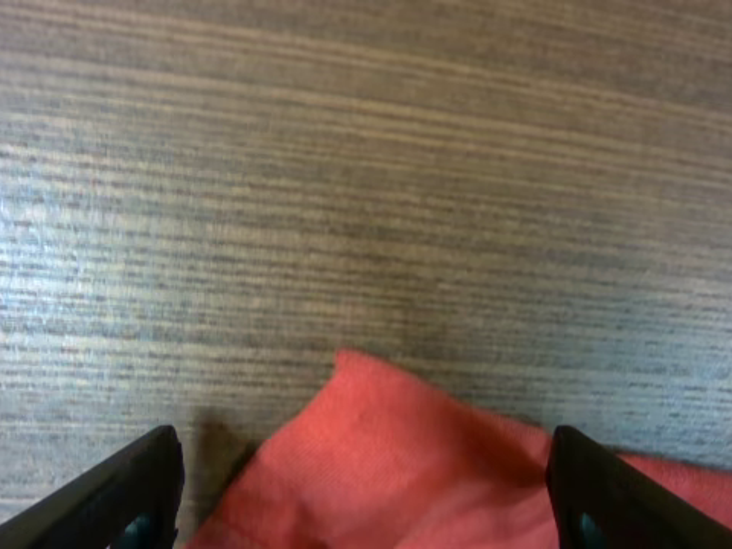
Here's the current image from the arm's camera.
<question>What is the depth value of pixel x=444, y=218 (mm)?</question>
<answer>121</answer>
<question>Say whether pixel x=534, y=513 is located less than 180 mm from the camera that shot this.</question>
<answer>yes</answer>
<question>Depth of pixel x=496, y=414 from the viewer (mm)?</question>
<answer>119</answer>
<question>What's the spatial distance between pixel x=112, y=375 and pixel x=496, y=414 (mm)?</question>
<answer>88</answer>
